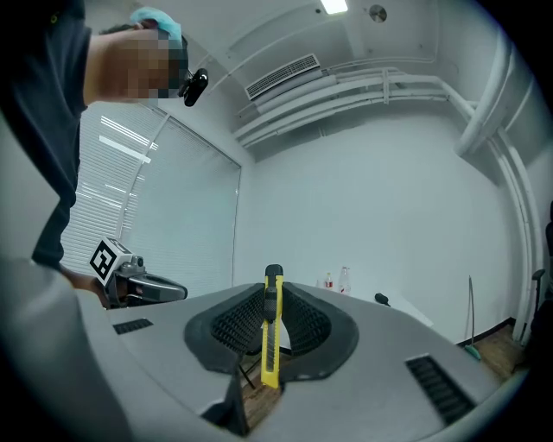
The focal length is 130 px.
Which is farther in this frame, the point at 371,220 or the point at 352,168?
the point at 352,168

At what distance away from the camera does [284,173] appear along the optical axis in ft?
5.900

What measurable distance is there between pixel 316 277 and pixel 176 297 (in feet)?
4.275

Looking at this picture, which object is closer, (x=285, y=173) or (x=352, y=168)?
(x=352, y=168)

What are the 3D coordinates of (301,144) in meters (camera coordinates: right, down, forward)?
(0.378, -1.124, 1.794)

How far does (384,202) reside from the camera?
110.1cm

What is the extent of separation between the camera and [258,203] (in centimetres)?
187.7

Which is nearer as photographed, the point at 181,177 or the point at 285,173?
the point at 181,177

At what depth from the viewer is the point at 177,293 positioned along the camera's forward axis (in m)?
0.180

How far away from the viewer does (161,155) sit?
920 millimetres

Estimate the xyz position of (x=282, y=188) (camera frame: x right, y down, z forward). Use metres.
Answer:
(0.083, -0.413, 1.740)

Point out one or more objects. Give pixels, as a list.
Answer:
- yellow utility knife (270, 333)

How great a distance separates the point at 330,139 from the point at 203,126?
1.699 meters

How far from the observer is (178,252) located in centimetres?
101.2

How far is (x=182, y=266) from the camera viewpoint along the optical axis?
102.1cm

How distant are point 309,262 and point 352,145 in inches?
60.79

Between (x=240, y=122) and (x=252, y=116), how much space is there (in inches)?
9.37

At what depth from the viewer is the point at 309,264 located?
131.6cm
